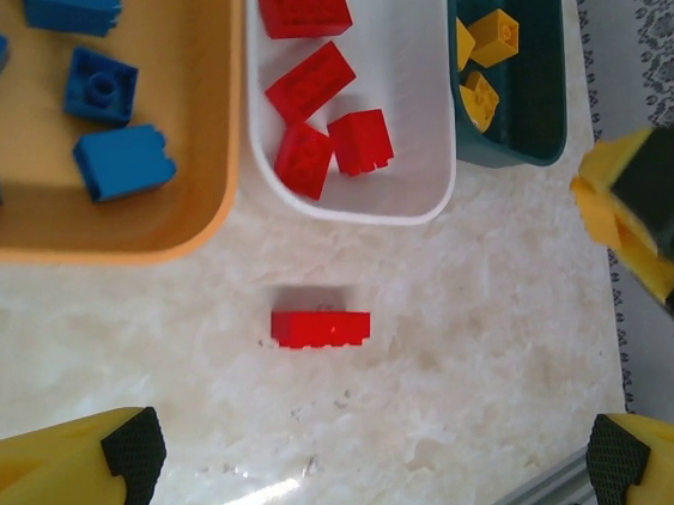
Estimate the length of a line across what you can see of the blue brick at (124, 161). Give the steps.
Physical span ~ 3.4 cm
Edge pixels: (117, 130), (133, 193)
Span in pixels = sqrt((133 - 117)**2 + (193 - 130)**2) = 65 px
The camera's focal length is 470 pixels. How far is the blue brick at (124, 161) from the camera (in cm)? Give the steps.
Depth = focal length * physical span / span in pixels = 470 * 3.4 / 65 = 24.6 cm
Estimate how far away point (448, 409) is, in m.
0.422
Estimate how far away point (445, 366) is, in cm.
42.4
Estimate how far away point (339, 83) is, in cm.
34.5
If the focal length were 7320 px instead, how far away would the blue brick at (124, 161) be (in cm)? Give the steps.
Depth = focal length * physical span / span in pixels = 7320 * 3.4 / 65 = 382.9 cm
